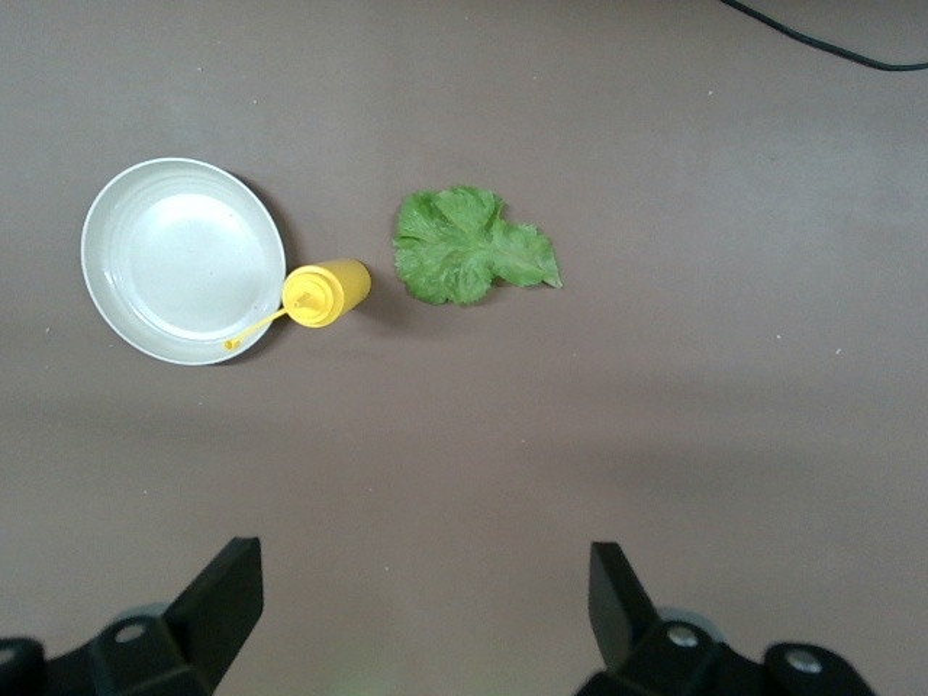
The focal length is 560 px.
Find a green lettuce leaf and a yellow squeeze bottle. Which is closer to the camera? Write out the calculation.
Green lettuce leaf: at (471, 247), depth ≈ 54.2 cm
Yellow squeeze bottle: at (326, 295), depth ≈ 41.9 cm
Comparison: 41.9 < 54.2
Closer to the camera: yellow squeeze bottle
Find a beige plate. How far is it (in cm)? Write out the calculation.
Position in the image: (176, 261)
Edge pixels: (142, 351), (223, 169)
Span in pixels = √((223 − 142)² + (351 − 169)²) = 199 px
Physical span ≈ 19.8 cm
Depth = focal length × physical span ÷ span in pixels = 560 × 19.8 ÷ 199 = 55.7 cm
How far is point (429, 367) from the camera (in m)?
0.58
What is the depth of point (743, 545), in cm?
61.7
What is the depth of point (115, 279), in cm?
55.1
